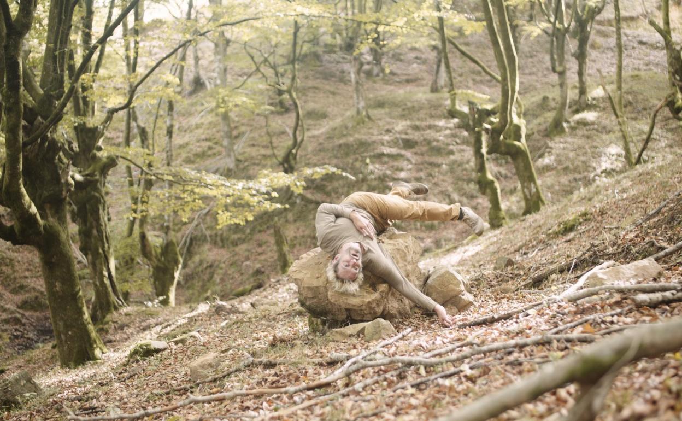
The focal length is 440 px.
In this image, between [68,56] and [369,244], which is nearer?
[369,244]

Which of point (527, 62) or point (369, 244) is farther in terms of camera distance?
point (527, 62)

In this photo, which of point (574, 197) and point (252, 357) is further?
point (574, 197)

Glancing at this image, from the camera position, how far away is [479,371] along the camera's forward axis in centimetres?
310

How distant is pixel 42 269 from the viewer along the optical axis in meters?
7.44

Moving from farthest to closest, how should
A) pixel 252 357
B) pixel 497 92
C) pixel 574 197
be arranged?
pixel 497 92
pixel 574 197
pixel 252 357

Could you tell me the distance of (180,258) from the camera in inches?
568

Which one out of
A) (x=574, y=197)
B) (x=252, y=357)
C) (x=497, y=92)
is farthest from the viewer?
(x=497, y=92)

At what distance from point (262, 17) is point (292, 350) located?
284 inches

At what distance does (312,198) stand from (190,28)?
9025mm

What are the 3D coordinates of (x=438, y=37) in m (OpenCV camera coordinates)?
(4.86, -8.63, 21.98)

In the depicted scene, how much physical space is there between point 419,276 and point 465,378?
121 inches

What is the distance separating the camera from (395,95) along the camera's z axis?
949 inches

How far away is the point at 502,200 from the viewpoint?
1552cm

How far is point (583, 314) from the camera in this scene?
3.67m

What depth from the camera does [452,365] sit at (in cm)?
336

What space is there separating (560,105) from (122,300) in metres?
17.5

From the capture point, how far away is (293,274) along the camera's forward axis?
5.88 metres

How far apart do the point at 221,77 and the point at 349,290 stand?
1750 cm

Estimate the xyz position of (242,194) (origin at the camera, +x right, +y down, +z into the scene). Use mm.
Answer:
(-2178, -346, 9789)

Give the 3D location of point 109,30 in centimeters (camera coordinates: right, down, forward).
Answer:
(-370, -287, 705)

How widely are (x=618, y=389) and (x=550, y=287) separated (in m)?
3.26

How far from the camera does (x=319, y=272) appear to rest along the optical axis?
575 cm
